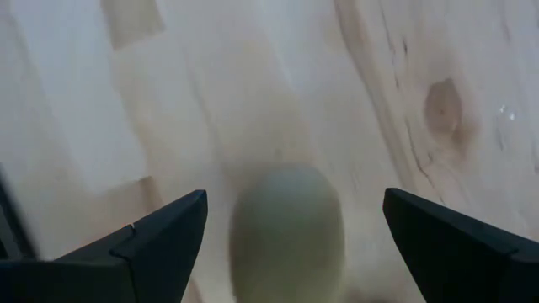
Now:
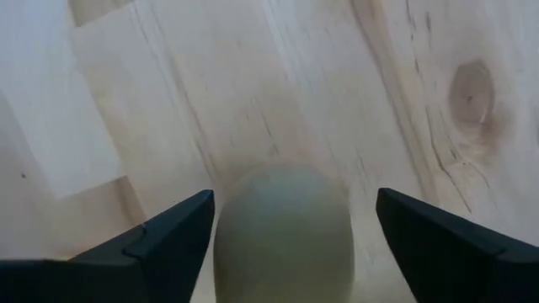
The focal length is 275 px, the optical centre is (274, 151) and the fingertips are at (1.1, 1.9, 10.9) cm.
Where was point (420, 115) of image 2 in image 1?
[401, 125]
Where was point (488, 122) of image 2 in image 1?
[458, 131]
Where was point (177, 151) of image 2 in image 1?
[195, 154]
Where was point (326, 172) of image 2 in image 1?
[322, 173]
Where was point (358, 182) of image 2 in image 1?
[350, 181]
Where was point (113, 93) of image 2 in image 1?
[143, 106]
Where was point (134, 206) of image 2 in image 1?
[156, 201]
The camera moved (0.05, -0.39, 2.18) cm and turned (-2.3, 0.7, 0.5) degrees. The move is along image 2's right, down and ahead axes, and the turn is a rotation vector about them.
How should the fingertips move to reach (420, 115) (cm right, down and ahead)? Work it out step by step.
In image 1: (401, 125)
Lens distortion: small
Corrected for the turn = (401, 125) rotated by (2.3, -0.7, -0.5) degrees = (397, 113)
Parallax in x = 397 − 420 = -23 px
Pixels from centre = 397 − 274 = 123 px
Depth = (focal length × move right − pixels from centre × move ahead) ÷ parallax = (275 × 0.05 − 123 × 2.18) ÷ (-23) = (13.75 − 268.14) ÷ (-23) = -254.39 ÷ (-23) = 11.1 cm
Right of the camera = (x − centre x) × depth ÷ focal length = (420 − 274) × 11.1 ÷ 275 = 5.9 cm
Down from the camera = (y − centre y) × depth ÷ focal length = (115 − 151) × 11.1 ÷ 275 = -1.5 cm
From the fingertips = (right, down, depth) − fingertips = (5.9, -1.5, 11.1) − (1.1, 1.9, 10.9) = (4.8, -3.4, 0.2) cm
Would the fingertips close on that exact spot? no
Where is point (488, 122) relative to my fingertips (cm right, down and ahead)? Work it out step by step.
In image 1: (458, 131)
Lens distortion: small
Corrected for the turn = (458, 131) rotated by (2.3, -0.7, -0.5) degrees = (454, 118)
Parallax in x = 454 − 488 = -34 px
Pixels from centre = 454 − 274 = 180 px
Depth = (focal length × move right − pixels from centre × move ahead) ÷ parallax = (275 × 0.05 − 180 × 2.18) ÷ (-34) = (13.75 − 392.4) ÷ (-34) = -378.65 ÷ (-34) = 11.1 cm
Right of the camera ≈ 8.8 cm
Down from the camera ≈ -1.2 cm
From the fingertips = (right, down, depth) − fingertips = (8.8, -1.2, 11.1) − (1.1, 1.9, 10.9) = (7.7, -3.1, 0.2) cm
Would the fingertips close on that exact spot? no
